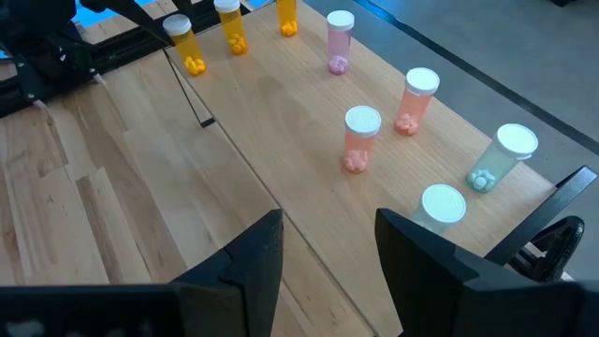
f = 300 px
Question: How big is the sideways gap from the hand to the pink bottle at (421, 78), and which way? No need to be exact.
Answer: Estimate: 3in to the right.

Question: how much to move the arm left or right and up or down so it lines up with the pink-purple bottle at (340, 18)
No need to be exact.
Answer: Needs 1in to the right and 4in up to point at the pink-purple bottle at (340, 18).

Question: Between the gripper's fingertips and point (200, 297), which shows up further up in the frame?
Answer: The gripper's fingertips are further up in the frame.

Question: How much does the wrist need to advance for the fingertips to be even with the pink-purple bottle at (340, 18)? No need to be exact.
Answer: Roughly 9in ahead of the tips.

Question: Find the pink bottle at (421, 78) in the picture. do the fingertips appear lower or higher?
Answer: The fingertips are lower in the picture.

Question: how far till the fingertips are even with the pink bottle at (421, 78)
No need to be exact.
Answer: Looks like 6in.

